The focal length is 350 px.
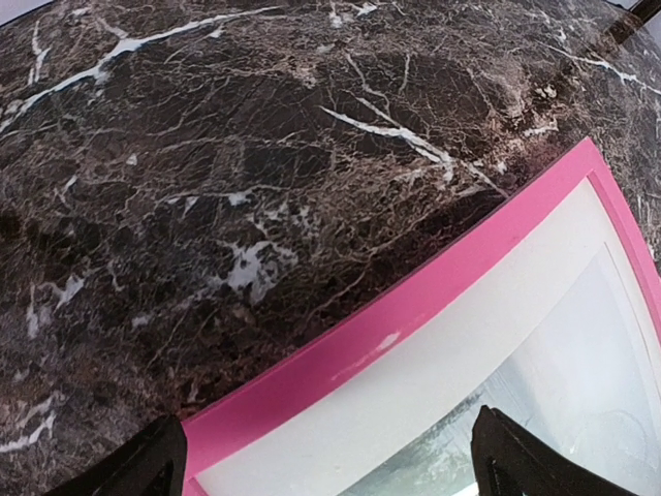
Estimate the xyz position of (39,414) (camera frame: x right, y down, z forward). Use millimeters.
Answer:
(-141, 83, 125)

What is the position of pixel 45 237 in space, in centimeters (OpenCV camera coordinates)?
(-14.1, -0.6, 14.4)

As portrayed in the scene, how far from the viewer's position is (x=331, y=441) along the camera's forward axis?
0.472 ft

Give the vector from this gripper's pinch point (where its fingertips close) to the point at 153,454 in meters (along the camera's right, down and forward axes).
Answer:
(-0.045, -0.002, -0.020)

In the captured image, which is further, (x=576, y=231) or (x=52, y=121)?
(x=576, y=231)

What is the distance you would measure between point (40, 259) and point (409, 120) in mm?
215

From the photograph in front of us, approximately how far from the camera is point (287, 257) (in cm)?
16.3

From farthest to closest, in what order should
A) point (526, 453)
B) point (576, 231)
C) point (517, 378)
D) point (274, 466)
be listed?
point (576, 231)
point (517, 378)
point (274, 466)
point (526, 453)

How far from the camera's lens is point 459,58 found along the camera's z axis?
211 mm

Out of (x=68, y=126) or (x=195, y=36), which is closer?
(x=68, y=126)

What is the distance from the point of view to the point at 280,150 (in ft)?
0.568

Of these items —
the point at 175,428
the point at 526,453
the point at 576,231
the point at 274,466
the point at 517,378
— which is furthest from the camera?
the point at 576,231

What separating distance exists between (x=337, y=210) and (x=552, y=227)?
0.134 metres

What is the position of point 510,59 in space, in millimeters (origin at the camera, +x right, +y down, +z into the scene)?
(148, -148, 223)

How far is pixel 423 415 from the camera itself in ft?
0.500

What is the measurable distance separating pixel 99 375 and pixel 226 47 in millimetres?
191

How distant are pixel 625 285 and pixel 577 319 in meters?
0.066

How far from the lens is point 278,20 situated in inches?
7.57

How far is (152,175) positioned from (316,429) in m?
0.143

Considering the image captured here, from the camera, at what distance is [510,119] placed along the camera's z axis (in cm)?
20.7

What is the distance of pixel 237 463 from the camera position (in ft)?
0.443

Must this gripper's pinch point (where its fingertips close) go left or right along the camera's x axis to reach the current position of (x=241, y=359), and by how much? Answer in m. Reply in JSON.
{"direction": "left", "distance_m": 0.038}

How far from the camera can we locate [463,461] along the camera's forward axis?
0.488 feet

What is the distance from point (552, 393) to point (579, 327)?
0.149 feet

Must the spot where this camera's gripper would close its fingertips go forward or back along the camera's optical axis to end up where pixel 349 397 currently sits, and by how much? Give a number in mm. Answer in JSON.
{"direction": "forward", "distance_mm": 56}

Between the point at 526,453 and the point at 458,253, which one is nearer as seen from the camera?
the point at 526,453

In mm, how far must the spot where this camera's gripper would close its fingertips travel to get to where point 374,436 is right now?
67
